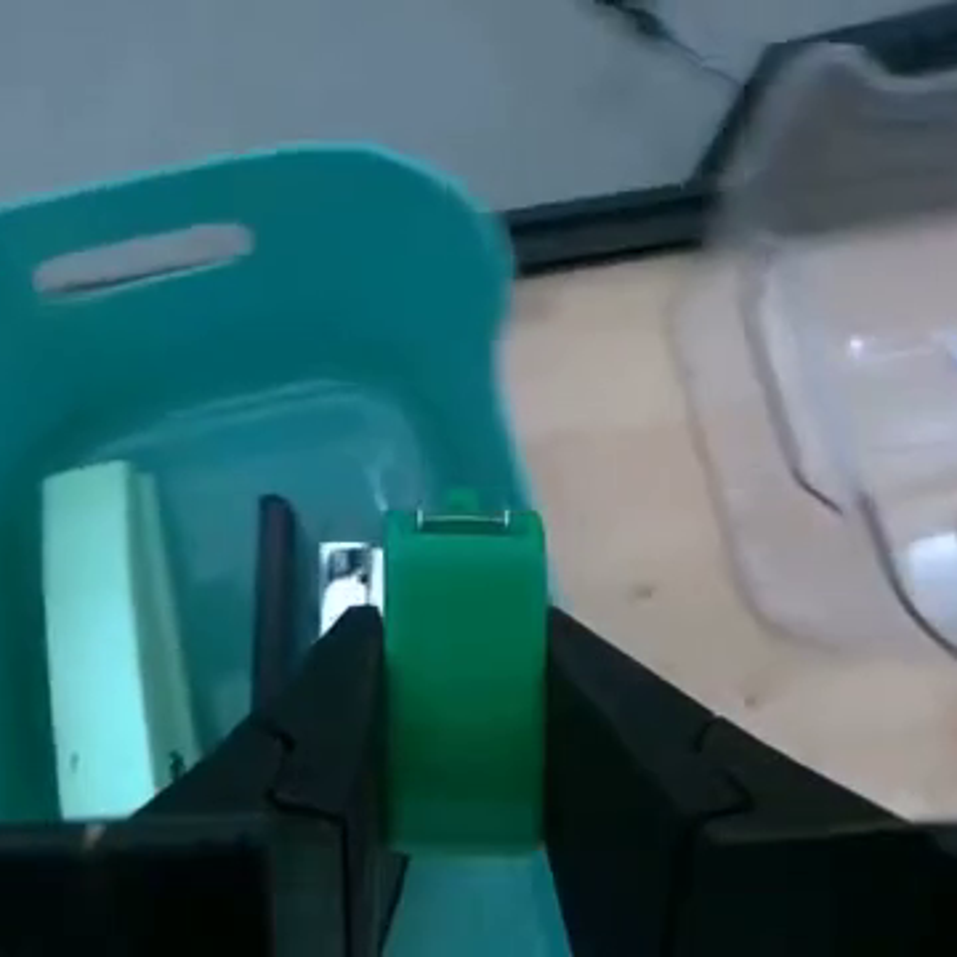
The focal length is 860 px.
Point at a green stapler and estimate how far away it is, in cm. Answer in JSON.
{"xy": [461, 676], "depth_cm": 8.8}
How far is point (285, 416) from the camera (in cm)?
32.0
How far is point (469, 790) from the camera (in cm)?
8.7
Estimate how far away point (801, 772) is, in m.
0.07
